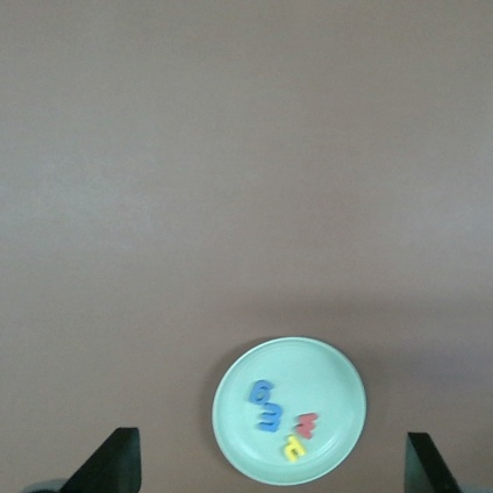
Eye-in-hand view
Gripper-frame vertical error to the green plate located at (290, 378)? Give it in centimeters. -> down: 10.2 centimeters
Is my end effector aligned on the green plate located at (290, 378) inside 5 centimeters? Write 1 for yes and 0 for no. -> 0
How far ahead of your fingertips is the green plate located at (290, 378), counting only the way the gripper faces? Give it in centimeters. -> about 43.2 centimeters
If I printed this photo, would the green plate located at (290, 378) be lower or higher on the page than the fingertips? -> higher
